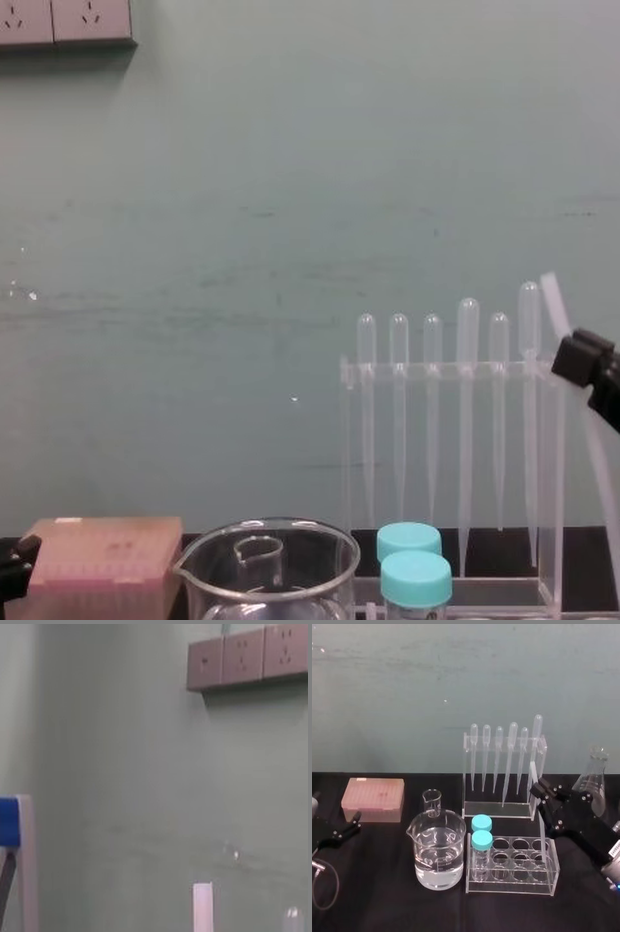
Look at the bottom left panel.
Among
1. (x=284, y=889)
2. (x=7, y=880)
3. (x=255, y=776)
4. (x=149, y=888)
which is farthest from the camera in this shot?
(x=149, y=888)

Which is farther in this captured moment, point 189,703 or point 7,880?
point 189,703

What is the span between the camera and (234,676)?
88.6 cm

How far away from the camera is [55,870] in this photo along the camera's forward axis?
4.386 ft

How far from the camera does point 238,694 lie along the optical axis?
3.033ft

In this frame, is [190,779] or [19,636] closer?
[190,779]

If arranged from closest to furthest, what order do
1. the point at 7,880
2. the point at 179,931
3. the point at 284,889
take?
the point at 7,880
the point at 284,889
the point at 179,931

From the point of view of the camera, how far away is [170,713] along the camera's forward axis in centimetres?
105.6

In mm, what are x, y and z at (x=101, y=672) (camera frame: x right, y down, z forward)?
(-122, -243, 1245)

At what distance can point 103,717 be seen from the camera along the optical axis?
1.228 metres

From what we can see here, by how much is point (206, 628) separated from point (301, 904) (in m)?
0.531

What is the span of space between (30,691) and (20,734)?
0.411ft

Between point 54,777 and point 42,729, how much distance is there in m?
0.151

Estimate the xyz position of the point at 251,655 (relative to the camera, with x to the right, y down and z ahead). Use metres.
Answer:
(0.158, -0.198, 0.862)

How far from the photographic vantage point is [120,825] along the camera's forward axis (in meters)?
1.151

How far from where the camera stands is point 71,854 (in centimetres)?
128.7

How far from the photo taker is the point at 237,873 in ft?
2.939

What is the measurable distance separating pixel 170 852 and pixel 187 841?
0.052 meters

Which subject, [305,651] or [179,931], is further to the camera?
[179,931]

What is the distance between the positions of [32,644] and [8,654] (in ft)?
0.497

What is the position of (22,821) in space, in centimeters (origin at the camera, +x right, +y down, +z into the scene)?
(-18.1, 6.1, 73.3)

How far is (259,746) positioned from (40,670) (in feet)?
2.606

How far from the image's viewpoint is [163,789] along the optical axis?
1.053 metres
